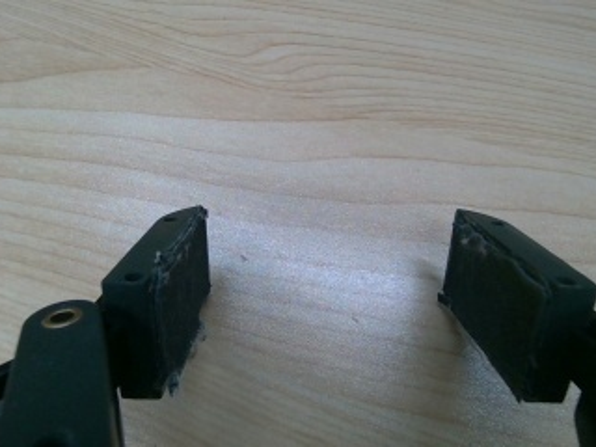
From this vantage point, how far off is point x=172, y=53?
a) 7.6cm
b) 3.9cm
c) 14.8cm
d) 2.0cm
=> c
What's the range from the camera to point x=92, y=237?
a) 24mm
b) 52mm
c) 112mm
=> c
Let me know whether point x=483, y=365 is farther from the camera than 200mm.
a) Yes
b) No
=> b
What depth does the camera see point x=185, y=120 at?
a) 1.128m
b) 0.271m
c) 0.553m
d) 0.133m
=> d
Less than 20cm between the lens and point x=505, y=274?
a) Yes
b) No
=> a
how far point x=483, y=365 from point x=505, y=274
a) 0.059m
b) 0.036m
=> b
